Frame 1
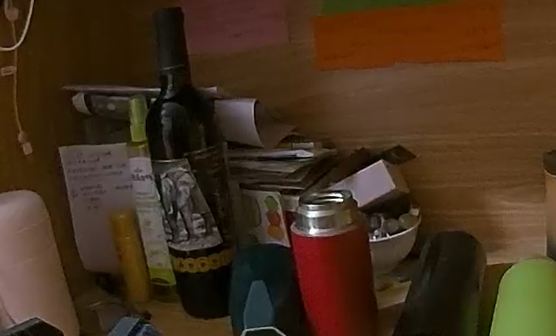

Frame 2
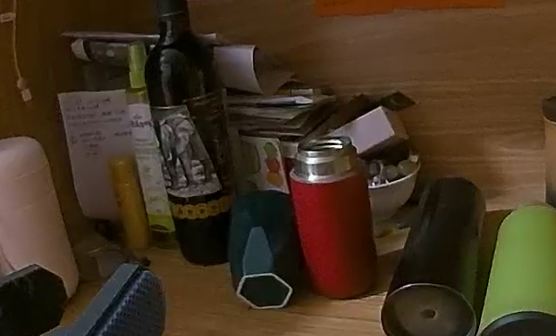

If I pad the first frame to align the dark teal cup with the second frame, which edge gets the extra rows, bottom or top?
bottom
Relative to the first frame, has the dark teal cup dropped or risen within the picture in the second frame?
risen
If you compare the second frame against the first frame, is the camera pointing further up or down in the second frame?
down
